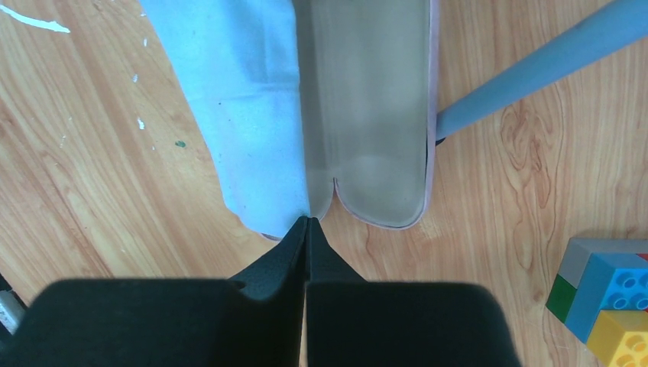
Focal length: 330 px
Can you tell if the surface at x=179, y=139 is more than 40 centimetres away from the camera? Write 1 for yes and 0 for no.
0

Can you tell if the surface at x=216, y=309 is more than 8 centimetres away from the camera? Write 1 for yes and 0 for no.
0

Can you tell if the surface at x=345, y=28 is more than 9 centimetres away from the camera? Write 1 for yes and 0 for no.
1

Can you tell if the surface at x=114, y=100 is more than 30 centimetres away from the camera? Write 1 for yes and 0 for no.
0

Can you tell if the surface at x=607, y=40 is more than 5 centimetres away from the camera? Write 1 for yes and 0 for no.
1

